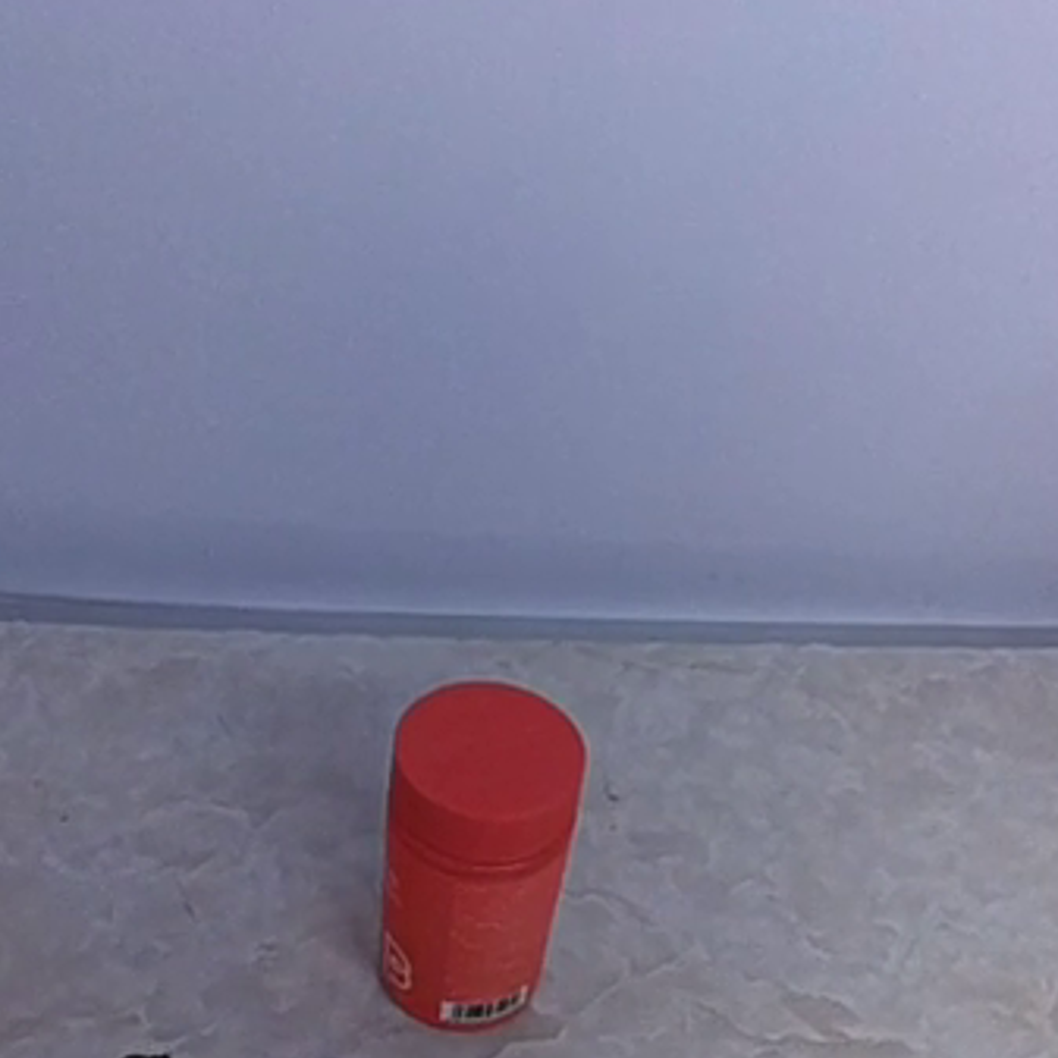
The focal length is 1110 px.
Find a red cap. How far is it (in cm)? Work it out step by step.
Pixel: (491, 758)
Endpoints: (393, 767), (581, 778)
Apparent size = sqrt((581 - 393)^2 + (778 - 767)^2) = 188 px
Physical size ≈ 4.9 cm
Depth = focal length * physical size / apparent size = 1110 * 4.9 / 188 = 28.9 cm
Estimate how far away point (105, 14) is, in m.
0.334
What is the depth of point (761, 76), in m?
0.402
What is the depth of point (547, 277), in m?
0.436
